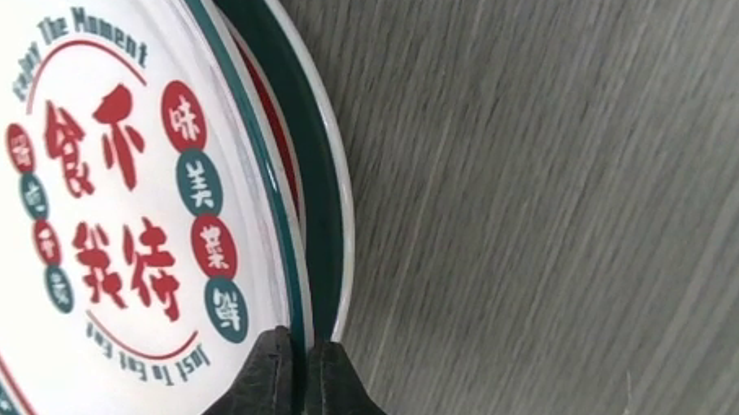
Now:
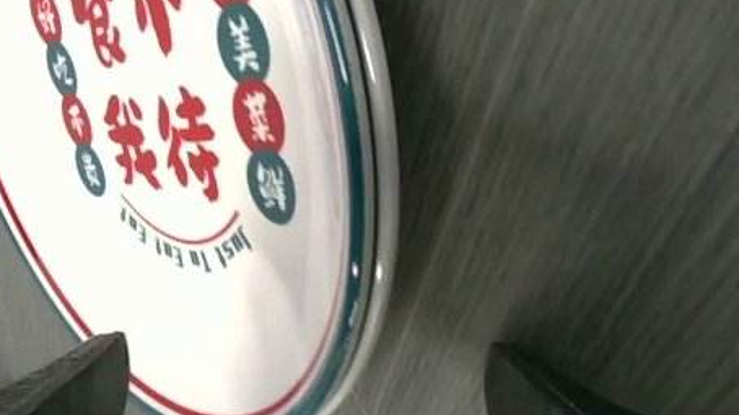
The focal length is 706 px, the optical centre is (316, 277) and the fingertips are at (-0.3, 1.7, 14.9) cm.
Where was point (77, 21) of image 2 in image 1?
[49, 156]
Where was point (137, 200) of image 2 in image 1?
[104, 318]
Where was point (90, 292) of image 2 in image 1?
[59, 408]
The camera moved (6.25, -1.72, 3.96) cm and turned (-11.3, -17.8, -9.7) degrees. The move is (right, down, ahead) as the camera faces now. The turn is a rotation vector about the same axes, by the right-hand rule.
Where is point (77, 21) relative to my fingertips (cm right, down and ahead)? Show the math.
Match in image 1: (49, 156)
Lens distortion: small
Corrected for the turn = (49, 156) rotated by (11.3, 17.8, 9.7) degrees = (307, -8)
Disparity in x = 307 - 77 = 230 px
Pixels from centre = 307 - 316 = -9 px
Depth = (focal length × move right - pixels from centre × move ahead) / disparity = (706 × 6.25 - (-9) × 3.96) / 230 = (4412.5 - (-35.64)) / 230 = 4448.14 / 230 = 19.3 cm
Right of the camera = (x - centre x) × depth / focal length = (77 - 316) × 19.3 / 706 = -6.5 cm
Down from the camera = (y - centre y) × depth / focal length = (21 - 277) × 19.3 / 706 = -7.0 cm
Offset = (right, down, depth) - fingertips = (-6.5, -7.0, 19.3) - (-0.3, 1.7, 14.9) = (-6.2, -8.7, 4.4) cm
Between the fingers? no
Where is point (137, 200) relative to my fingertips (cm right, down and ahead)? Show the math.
Match in image 1: (104, 318)
Lens distortion: small
Corrected for the turn = (104, 318) rotated by (11.3, 17.8, 9.7) degrees = (336, 162)
Disparity in x = 336 - 137 = 199 px
Pixels from centre = 336 - 316 = 20 px
Depth = (focal length × move right - pixels from centre × move ahead) / disparity = (706 × 6.25 - 20 × 3.96) / 199 = (4412.5 - 79.2) / 199 = 4333.3 / 199 = 21.8 cm
Right of the camera = (x - centre x) × depth / focal length = (137 - 316) × 21.8 / 706 = -5.5 cm
Down from the camera = (y - centre y) × depth / focal length = (200 - 277) × 21.8 / 706 = -2.4 cm
Offset = (right, down, depth) - fingertips = (-5.5, -2.4, 21.8) - (-0.3, 1.7, 14.9) = (-5.2, -4.1, 6.9) cm
Between the fingers? no
